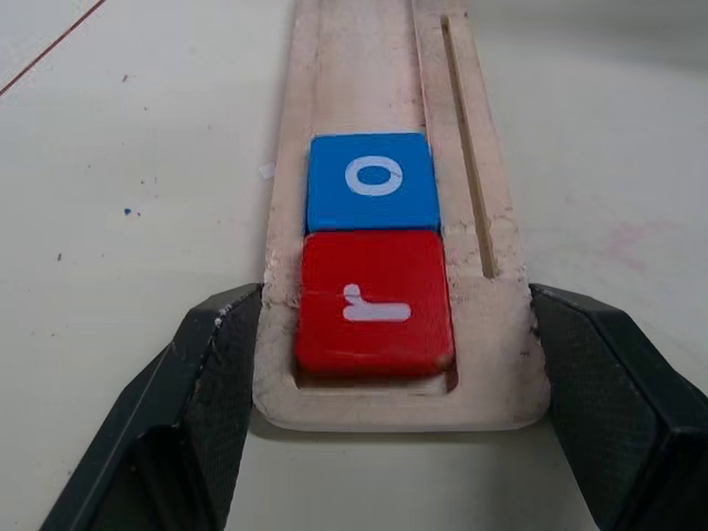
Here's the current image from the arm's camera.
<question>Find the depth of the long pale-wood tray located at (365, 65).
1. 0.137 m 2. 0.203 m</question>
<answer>1.</answer>
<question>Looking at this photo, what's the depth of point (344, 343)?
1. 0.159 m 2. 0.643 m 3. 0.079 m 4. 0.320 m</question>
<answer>3.</answer>
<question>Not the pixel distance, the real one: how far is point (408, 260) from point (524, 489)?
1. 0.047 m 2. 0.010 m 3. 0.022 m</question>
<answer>1.</answer>
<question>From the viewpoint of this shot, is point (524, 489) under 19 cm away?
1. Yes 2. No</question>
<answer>1.</answer>
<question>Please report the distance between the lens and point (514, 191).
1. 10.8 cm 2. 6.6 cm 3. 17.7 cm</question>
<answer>1.</answer>
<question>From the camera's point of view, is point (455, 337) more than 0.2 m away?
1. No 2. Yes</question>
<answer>1.</answer>
